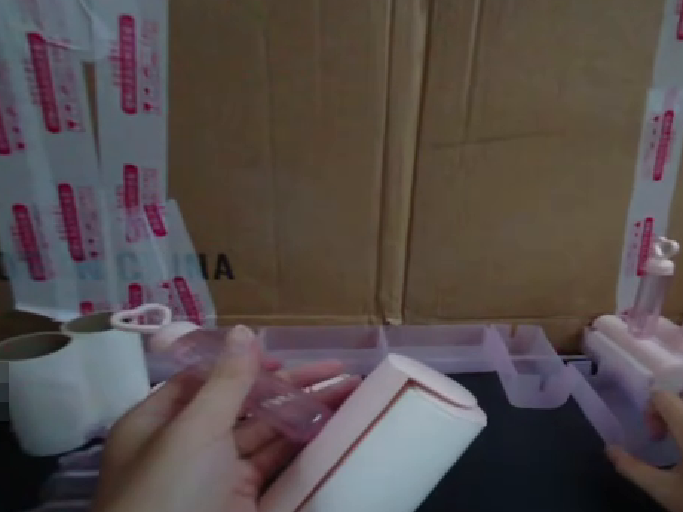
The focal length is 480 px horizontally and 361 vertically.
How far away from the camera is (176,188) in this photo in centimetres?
43.0

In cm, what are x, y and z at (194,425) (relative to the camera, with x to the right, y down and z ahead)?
(-5.5, 8.9, 20.9)

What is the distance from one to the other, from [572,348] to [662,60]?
1.277 ft

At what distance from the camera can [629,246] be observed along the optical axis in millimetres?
447

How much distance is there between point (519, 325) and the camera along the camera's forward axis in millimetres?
486

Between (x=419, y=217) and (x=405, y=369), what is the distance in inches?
10.21

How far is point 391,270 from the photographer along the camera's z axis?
1.518 ft

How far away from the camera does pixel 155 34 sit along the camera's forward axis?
0.372 metres

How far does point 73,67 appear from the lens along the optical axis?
15.21 inches

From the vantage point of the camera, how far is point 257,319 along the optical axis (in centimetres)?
48.6

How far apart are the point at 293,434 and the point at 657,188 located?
0.425 meters

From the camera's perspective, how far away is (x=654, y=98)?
0.382 m

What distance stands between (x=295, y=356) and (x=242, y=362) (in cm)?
28.0

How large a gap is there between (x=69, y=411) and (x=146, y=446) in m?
0.198

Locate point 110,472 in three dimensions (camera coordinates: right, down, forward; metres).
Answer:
(-0.084, 0.108, 0.207)

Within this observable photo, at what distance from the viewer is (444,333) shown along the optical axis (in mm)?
492

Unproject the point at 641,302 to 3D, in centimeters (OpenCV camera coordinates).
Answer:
(28.8, 6.0, 41.7)
